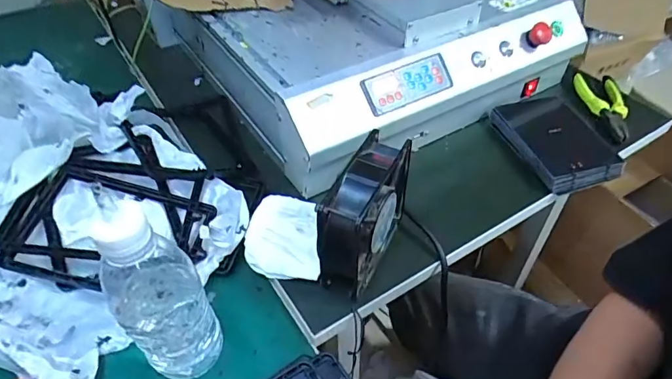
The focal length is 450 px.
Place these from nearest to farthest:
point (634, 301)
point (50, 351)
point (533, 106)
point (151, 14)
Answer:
1. point (634, 301)
2. point (50, 351)
3. point (533, 106)
4. point (151, 14)

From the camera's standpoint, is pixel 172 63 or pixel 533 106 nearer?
pixel 533 106

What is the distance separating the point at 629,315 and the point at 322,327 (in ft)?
0.838

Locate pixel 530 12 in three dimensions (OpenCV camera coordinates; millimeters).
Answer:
(255, -231, 581)

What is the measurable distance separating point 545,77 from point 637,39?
4.883ft

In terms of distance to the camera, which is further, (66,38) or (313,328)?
(66,38)

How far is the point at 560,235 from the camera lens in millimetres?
873

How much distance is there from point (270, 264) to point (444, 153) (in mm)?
291

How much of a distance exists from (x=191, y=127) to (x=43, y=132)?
6.81 inches

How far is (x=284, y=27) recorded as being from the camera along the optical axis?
0.564 m

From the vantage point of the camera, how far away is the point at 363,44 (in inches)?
21.13

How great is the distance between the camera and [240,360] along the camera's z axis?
0.409m

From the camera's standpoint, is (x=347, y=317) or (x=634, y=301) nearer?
(x=634, y=301)

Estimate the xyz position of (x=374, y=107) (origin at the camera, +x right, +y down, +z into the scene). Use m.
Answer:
(0.043, -0.089, 0.491)

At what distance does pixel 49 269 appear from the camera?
430 mm

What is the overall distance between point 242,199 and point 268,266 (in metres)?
0.077

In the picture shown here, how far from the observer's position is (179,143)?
0.573 metres

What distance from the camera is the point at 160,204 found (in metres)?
0.486

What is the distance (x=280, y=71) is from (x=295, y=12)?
0.452ft

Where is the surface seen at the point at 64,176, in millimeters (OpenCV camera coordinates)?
(-282, -13, 485)

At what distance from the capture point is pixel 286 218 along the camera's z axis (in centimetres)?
48.6

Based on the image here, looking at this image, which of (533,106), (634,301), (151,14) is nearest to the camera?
(634,301)

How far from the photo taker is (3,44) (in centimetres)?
74.4
